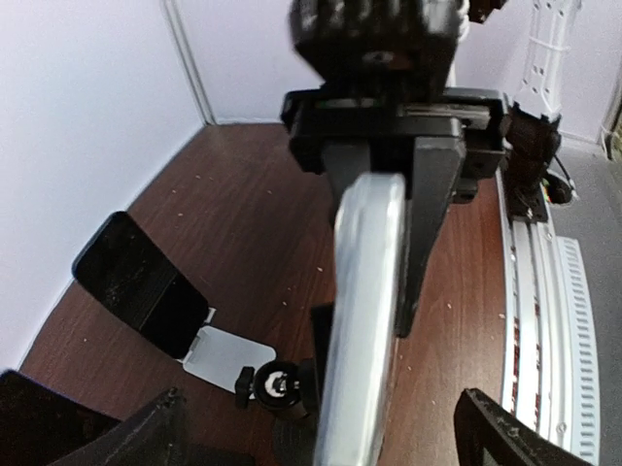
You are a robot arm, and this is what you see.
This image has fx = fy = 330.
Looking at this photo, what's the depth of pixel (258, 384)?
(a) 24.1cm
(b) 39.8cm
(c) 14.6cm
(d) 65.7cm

(c) 14.6cm

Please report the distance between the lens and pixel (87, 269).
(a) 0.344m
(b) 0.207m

(b) 0.207m

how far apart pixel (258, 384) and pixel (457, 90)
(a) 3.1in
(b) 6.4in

(b) 6.4in

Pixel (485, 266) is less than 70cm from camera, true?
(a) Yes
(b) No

(a) Yes

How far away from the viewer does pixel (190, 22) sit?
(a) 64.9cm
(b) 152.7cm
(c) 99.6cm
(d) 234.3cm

(a) 64.9cm

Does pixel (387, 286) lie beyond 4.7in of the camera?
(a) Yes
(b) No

(b) No

